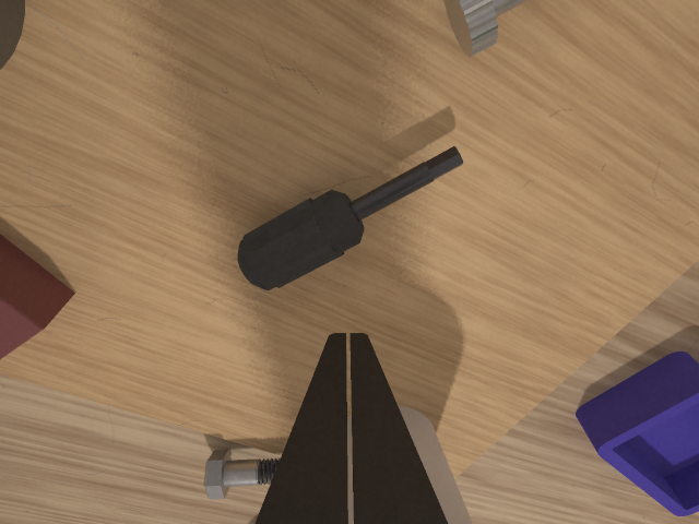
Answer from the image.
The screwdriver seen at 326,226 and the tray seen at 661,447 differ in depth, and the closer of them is the screwdriver.
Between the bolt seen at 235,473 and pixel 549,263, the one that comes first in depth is pixel 549,263.
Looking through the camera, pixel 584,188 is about fifteen centimetres away.
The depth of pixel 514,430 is twenty-two centimetres.
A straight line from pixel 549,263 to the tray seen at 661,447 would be fifteen centimetres long.
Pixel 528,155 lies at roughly fourteen centimetres from the camera.
